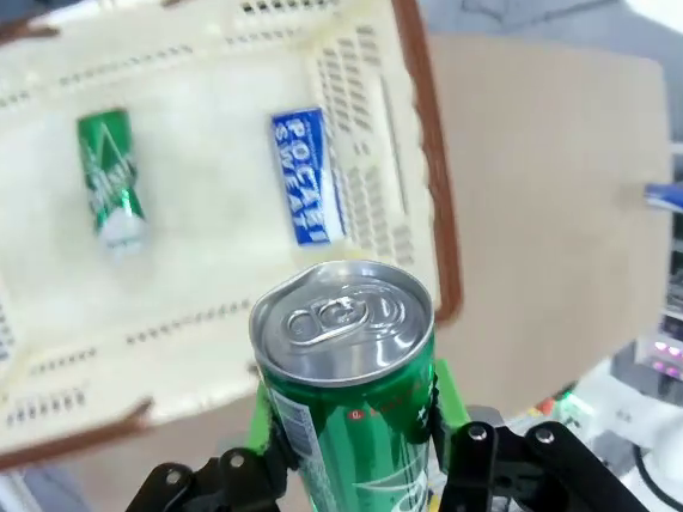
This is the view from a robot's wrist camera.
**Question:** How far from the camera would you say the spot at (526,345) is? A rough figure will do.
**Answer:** ~64 cm.

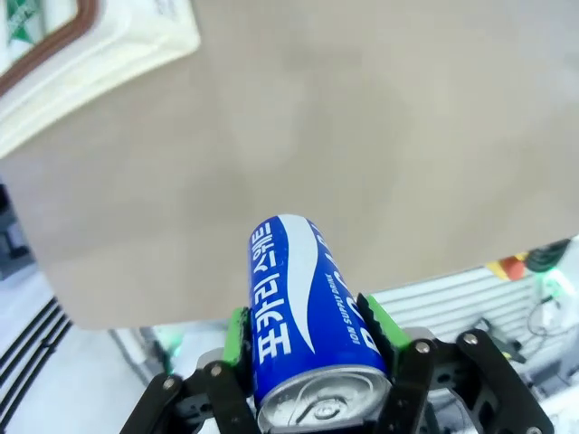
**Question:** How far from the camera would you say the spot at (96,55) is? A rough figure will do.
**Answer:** ~19 cm.

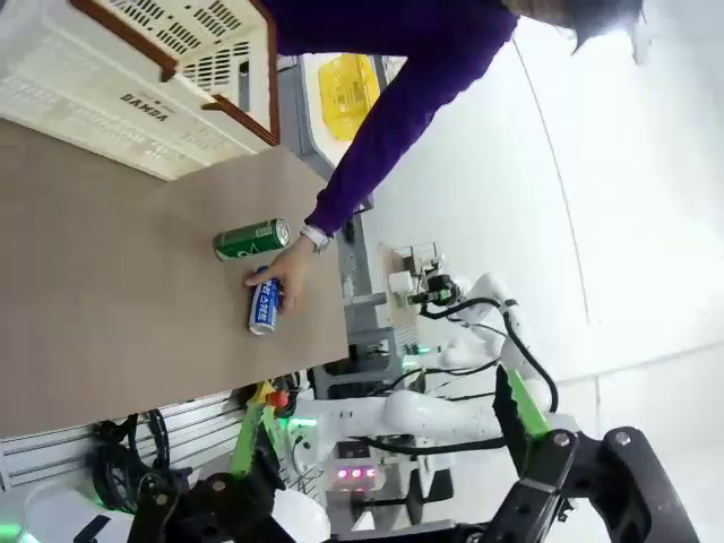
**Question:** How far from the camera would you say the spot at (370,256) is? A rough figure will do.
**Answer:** ~458 cm.

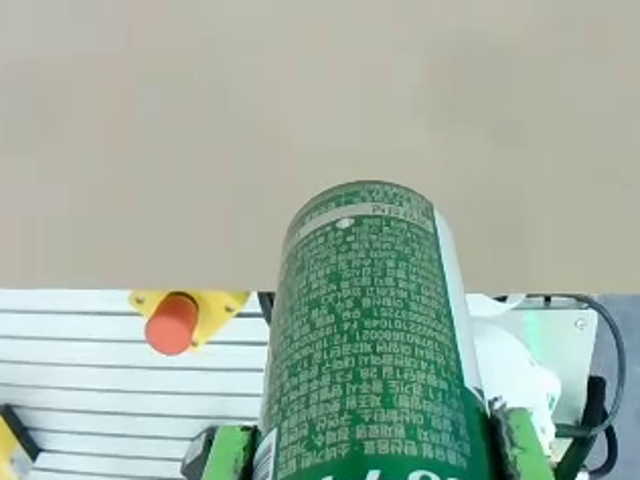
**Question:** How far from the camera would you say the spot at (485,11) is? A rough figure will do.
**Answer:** ~38 cm.

